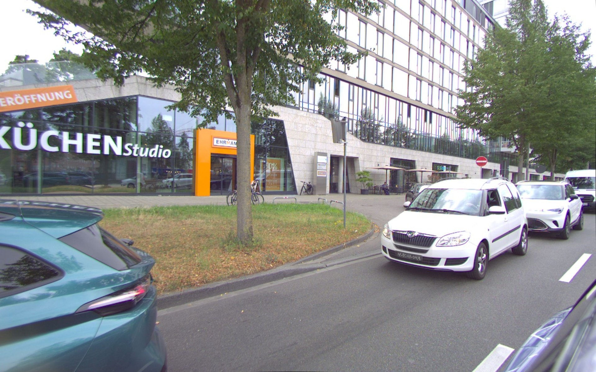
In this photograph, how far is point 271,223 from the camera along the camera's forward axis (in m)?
8.71

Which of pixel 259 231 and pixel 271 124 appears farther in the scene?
pixel 271 124

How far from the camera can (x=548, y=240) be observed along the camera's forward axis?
8122mm

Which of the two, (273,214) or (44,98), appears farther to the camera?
(44,98)

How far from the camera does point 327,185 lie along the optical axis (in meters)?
26.6

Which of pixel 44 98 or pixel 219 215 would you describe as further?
pixel 44 98

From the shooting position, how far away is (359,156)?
29.4 metres

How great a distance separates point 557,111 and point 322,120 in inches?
593

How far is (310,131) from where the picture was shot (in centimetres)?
2504

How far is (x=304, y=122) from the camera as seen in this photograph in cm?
2462

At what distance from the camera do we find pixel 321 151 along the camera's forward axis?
978 inches

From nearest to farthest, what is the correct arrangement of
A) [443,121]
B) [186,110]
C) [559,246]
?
[559,246], [186,110], [443,121]

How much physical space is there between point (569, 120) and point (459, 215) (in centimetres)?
1765

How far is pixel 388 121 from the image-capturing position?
32.7m

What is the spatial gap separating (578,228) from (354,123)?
66.4ft

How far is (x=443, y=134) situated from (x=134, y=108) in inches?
1445

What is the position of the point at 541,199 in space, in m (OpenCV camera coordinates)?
(7.15, 0.48, 8.91)

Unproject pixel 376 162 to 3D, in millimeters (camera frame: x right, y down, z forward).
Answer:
(8340, -1919, 31150)

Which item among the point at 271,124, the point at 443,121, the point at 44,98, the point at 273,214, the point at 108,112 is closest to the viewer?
the point at 273,214

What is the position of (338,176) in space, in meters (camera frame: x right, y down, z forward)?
(4.27, -0.59, 29.76)

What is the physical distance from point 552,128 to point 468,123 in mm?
4868

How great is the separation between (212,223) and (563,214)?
9581 millimetres

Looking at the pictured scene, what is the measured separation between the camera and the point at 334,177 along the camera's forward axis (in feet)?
96.6
